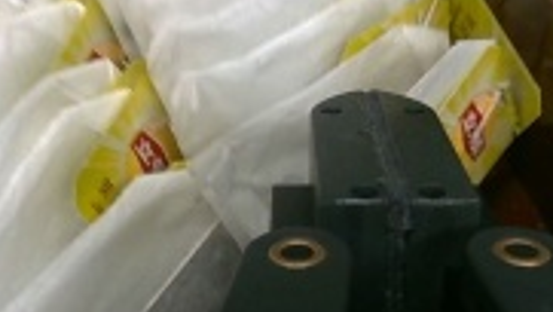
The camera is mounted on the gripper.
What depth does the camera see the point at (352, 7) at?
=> The camera is separated from the point at (352, 7) by 0.125 meters.
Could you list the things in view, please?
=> White packets resembling tea bags, yellow tags with red logos, and a dark gripper with ringed holes.
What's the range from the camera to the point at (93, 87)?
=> The point at (93, 87) sits 0.125 meters from the camera.
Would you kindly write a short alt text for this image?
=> Close-up of a dark gripper above white and yellow packets.
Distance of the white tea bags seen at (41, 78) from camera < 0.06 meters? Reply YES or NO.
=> NO
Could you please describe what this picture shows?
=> A dark gripper reaches over rows of white packets that look like tea bags, some with yellow tags bearing a red logo.
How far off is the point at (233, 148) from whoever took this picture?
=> The point at (233, 148) has a depth from the camera of 0.121 meters.
